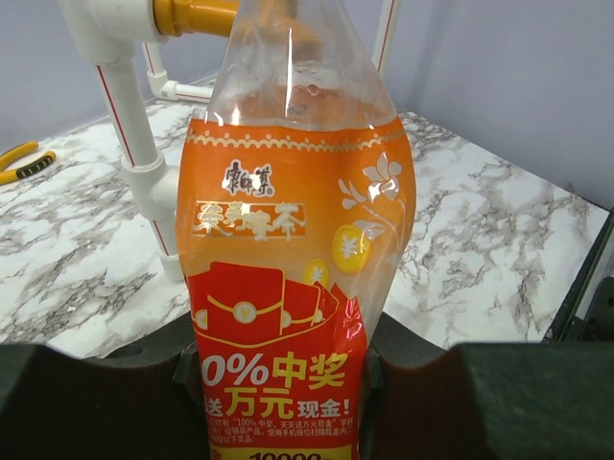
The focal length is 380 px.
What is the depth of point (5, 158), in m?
0.532
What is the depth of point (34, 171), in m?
0.533
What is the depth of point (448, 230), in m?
0.529
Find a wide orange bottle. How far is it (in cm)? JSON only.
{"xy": [298, 269], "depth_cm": 7.3}
